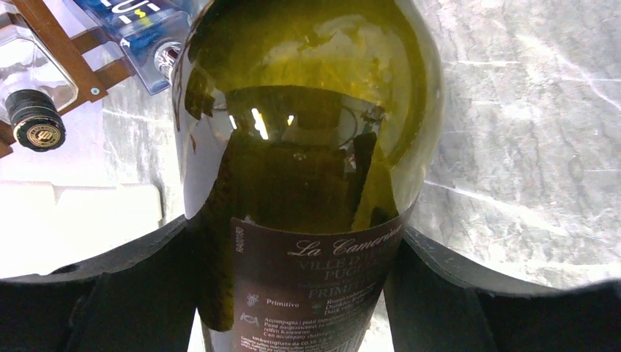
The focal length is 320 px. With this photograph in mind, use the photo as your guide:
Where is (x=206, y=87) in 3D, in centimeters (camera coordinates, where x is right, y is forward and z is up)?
(-2.2, 6.9, 2.0)

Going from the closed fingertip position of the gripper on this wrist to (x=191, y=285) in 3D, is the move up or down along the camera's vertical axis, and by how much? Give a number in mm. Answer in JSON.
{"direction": "down", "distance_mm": 21}

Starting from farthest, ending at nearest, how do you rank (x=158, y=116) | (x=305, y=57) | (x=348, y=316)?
(x=158, y=116)
(x=348, y=316)
(x=305, y=57)

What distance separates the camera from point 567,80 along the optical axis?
0.525 feet

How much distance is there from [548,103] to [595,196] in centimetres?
5.1

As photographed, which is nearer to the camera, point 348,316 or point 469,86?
point 348,316

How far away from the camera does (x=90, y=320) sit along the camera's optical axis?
6.2cm

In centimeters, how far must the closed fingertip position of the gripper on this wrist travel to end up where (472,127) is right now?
11.9

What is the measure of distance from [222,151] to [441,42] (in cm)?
18.3

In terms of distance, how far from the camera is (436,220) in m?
0.200

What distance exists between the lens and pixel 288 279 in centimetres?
7.9

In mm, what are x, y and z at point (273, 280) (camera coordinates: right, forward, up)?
(-9, 79, -26)

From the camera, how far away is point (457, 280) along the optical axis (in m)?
0.071

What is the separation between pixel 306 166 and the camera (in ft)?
0.214

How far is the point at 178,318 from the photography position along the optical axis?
0.103 meters

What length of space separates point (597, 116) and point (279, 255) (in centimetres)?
17.4

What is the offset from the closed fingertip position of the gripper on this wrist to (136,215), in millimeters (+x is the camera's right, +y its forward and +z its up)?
(-206, 236, -28)

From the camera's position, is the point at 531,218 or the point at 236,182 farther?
the point at 531,218

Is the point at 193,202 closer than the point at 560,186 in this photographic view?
Yes

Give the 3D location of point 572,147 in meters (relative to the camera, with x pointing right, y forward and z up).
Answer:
(0.133, 0.159, 0.015)

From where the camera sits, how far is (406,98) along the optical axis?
72 millimetres

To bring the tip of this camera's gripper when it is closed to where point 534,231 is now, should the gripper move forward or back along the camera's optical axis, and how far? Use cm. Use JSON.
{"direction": "forward", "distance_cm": 1.9}

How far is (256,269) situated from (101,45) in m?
0.368

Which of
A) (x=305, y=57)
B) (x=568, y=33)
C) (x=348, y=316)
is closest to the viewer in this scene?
(x=305, y=57)

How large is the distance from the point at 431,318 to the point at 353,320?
0.084 feet

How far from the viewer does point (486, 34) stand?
182 mm

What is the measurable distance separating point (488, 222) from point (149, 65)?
268 millimetres
